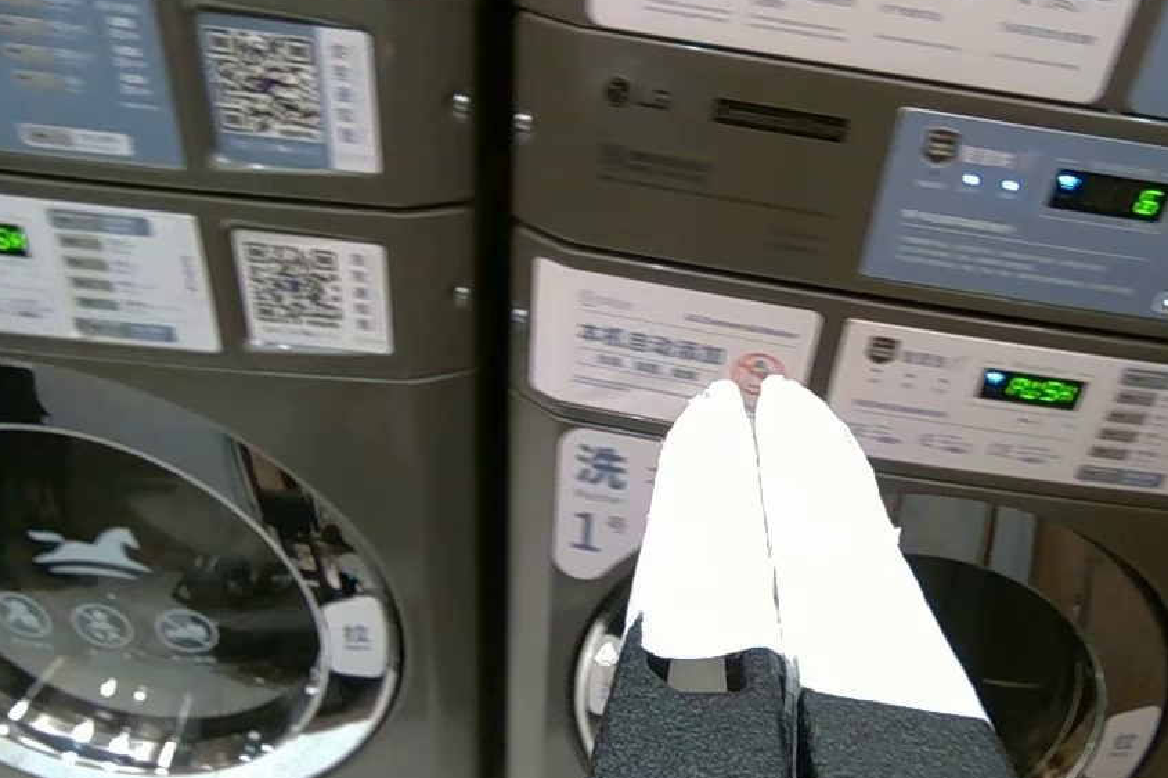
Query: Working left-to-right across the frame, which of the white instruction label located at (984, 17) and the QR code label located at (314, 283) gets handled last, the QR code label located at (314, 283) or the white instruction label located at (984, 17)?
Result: The white instruction label
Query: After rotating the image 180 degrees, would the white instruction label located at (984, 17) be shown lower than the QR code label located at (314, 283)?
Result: Yes
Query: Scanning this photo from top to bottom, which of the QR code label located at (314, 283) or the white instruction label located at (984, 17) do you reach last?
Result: The QR code label
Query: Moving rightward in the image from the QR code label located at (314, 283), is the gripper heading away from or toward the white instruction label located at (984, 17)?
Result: Toward
